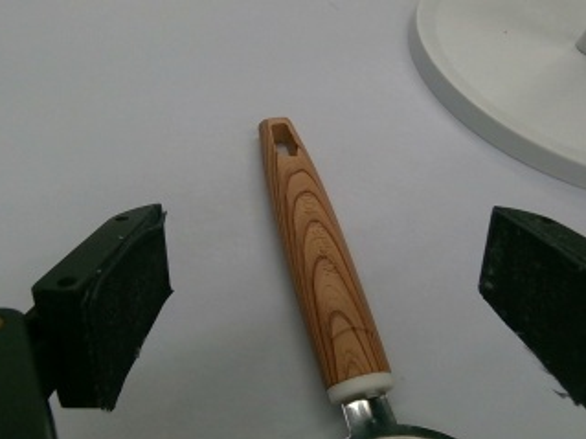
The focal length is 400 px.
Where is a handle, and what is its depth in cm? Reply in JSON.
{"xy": [348, 348], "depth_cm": 12.0}
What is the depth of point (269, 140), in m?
0.175
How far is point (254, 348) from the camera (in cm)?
13.9
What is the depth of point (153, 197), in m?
0.171
